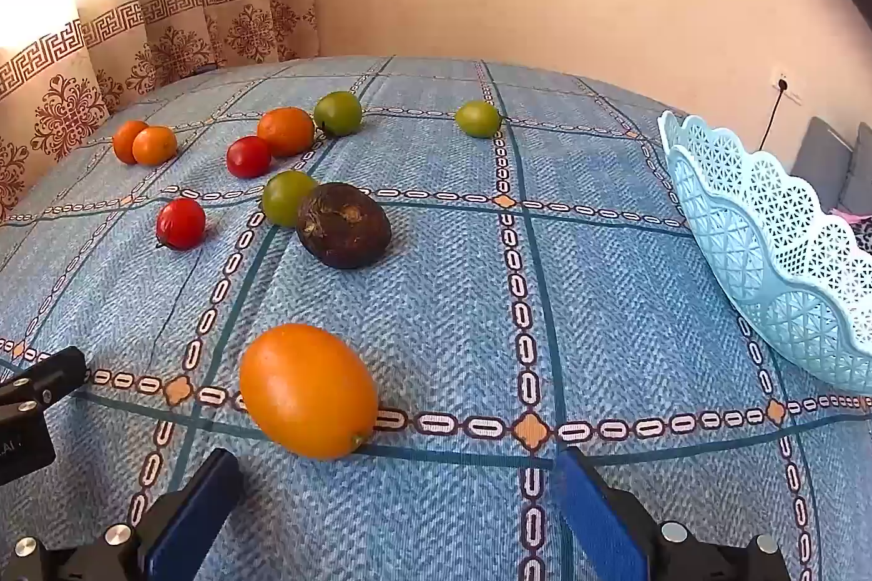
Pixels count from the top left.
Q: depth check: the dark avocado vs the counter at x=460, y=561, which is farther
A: My answer is the dark avocado.
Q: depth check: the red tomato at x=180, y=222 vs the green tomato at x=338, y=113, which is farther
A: My answer is the green tomato.
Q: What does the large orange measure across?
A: Probably around 1.7 in.
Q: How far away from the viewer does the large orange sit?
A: About 3.9 in from the camera.
